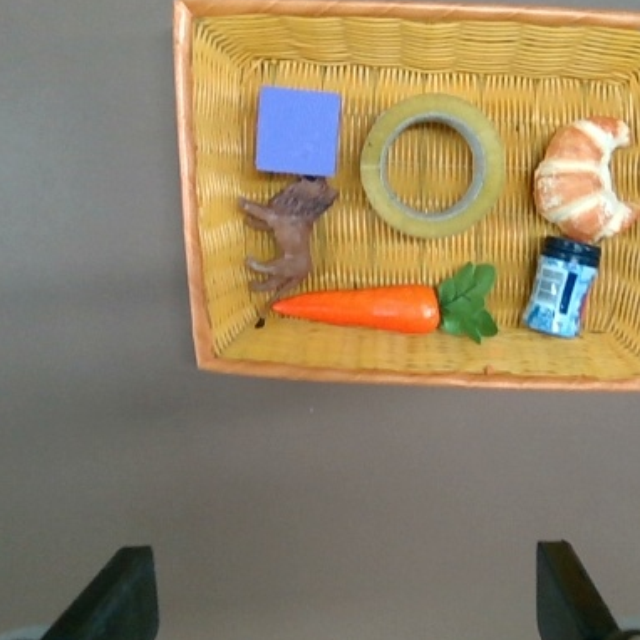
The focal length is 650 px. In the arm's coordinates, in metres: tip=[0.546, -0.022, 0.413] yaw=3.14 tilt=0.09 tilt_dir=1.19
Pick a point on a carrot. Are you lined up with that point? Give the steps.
Carrot: at (404, 307)
Spot straight below the gripper: (388, 296)
Offset right in the image ≈ 0.014 m
Offset up in the image ≈ -0.008 m
Image right, in the arm's axes = (cos(yaw), sin(yaw)) = (cos(3.14), sin(3.14)) = (-1.000, 0.002)
Image up, in the arm's axes = (-sin(yaw), cos(yaw)) = (-0.002, -1.000)
Move = offset right · image right + offset up · image up = 0.014 · (-1.000, 0.002) + (-0.008) · (-0.002, -1.000) = (-0.014, 0.008) m
New position = tip + move = (0.546, -0.022) + (-0.014, 0.008) = (0.532, -0.014) m
Length of the move = √((-0.014)² + 0.008²) = 0.016 m
Lined up (within 0.02 m)? 0.016 < 0.02, so yes
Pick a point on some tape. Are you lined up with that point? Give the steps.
Tape: at (448, 109)
Spot straight below the gripper: (388, 296)
Offset right in the image ≈ 0.049 m
Offset up in the image ≈ 0.149 m
Image right, in the arm's axes = (cos(yaw), sin(yaw)) = (cos(3.14), sin(3.14)) = (-1.000, 0.002)
Image up, in the arm's axes = (-sin(yaw), cos(yaw)) = (-0.002, -1.000)
Move = offset right · image right + offset up · image up = 0.049 · (-1.000, 0.002) + 0.149 · (-0.002, -1.000) = (-0.049, -0.149) m
New position = tip + move = (0.546, -0.022) + (-0.049, -0.149) = (0.497, -0.171) m
Length of the move = √((-0.049)² + (-0.149)²) = 0.157 m
Lined up (within 0.02 m)? 0.157 ≥ 0.02, so no
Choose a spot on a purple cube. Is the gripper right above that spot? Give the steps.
Purple cube: at (295, 118)
Spot straight below the gripper: (388, 296)
Offset right in the image ≈ -0.066 m
Offset up in the image ≈ 0.143 m
Image right, in the arm's axes = (cos(yaw), sin(yaw)) = (cos(3.14), sin(3.14)) = (-1.000, 0.002)
Image up, in the arm's axes = (-sin(yaw), cos(yaw)) = (-0.002, -1.000)
Move = offset right · image right + offset up · image up = -0.066 · (-1.000, 0.002) + 0.143 · (-0.002, -1.000) = (0.066, -0.143) m
New position = tip + move = (0.546, -0.022) + (0.066, -0.143) = (0.612, -0.165) m
Length of the move = √(0.066² + (-0.143)²) = 0.157 m
Lined up (within 0.02 m)? 0.157 ≥ 0.02, so no
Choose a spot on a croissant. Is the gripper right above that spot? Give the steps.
Croissant: at (578, 201)
Spot straight below the gripper: (388, 296)
Offset right in the image ≈ 0.153 m
Offset up in the image ≈ 0.078 m
Image right, in the arm's axes = (cos(yaw), sin(yaw)) = (cos(3.14), sin(3.14)) = (-1.000, 0.002)
Image up, in the arm's axes = (-sin(yaw), cos(yaw)) = (-0.002, -1.000)
Move = offset right · image right + offset up · image up = 0.153 · (-1.000, 0.002) + 0.078 · (-0.002, -1.000) = (-0.153, -0.078) m
New position = tip + move = (0.546, -0.022) + (-0.153, -0.078) = (0.393, -0.100) m
Length of the move = √((-0.153)² + (-0.078)²) = 0.172 m
Lined up (within 0.02 m)? 0.172 ≥ 0.02, so no
